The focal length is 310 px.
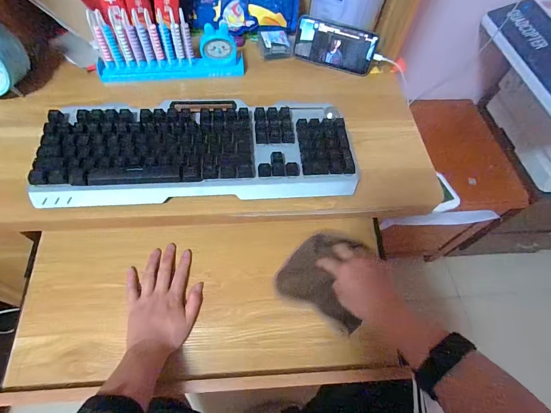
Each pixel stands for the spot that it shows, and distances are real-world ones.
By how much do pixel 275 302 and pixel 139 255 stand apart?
0.256 meters

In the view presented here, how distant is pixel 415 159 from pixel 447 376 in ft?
1.001

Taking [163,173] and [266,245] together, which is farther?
[266,245]

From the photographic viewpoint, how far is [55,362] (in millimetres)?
452

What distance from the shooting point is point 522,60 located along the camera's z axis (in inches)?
25.45

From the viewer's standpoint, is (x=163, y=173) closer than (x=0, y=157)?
Yes

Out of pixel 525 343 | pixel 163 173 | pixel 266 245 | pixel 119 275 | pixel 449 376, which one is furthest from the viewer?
pixel 525 343

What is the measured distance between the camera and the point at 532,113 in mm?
768

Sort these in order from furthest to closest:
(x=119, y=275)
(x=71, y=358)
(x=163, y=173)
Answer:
(x=119, y=275), (x=71, y=358), (x=163, y=173)

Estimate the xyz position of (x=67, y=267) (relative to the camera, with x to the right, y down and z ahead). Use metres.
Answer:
(-0.341, 0.101, 0.507)

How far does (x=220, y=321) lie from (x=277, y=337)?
96mm

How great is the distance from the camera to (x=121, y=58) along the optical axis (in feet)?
1.705

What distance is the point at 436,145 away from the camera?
1055 millimetres

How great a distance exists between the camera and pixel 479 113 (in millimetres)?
935

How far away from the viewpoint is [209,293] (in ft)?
1.654

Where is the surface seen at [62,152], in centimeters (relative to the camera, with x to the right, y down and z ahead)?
(-28.1, -7.2, 40.8)

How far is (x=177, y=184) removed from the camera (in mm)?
416

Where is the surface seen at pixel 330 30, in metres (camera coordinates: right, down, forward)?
(0.098, -0.316, 0.555)

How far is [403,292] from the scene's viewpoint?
1.262 m

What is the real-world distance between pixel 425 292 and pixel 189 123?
114.8cm

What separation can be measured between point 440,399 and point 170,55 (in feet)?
2.046

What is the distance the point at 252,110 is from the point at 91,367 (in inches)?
18.06
